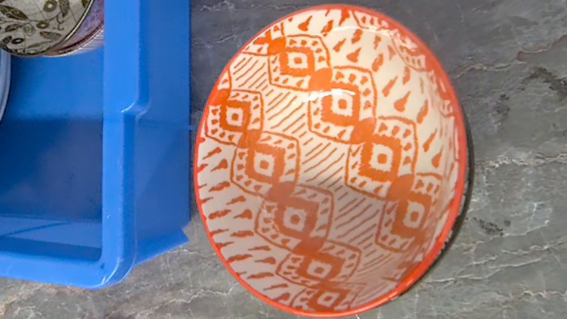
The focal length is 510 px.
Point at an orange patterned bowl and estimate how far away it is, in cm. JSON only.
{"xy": [333, 130], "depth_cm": 25.2}
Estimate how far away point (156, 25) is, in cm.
28.2
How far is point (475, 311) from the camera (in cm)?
25.9
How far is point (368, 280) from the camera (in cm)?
20.1
